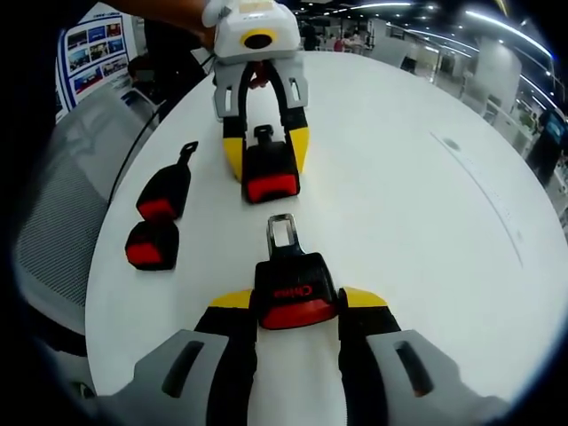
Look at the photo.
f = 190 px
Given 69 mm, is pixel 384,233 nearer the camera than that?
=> no
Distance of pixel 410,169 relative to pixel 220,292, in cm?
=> about 25.1 cm
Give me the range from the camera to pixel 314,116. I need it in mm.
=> about 296 mm
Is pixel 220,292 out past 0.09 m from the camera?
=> yes
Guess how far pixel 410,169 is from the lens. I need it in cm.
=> about 20.3 cm
